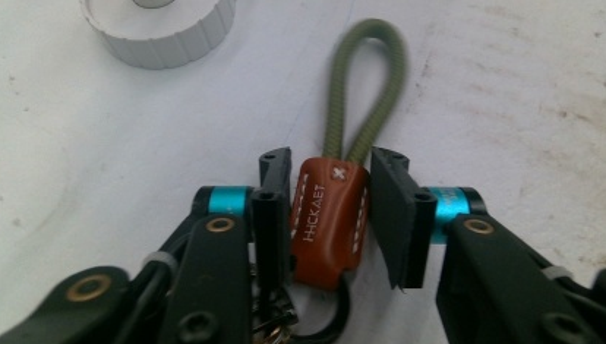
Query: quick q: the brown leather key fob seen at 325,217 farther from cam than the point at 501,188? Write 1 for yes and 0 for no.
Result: 0
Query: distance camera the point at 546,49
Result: ~5.2 inches
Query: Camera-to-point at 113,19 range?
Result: ~4.7 inches
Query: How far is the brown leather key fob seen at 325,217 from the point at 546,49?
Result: ~4.8 inches
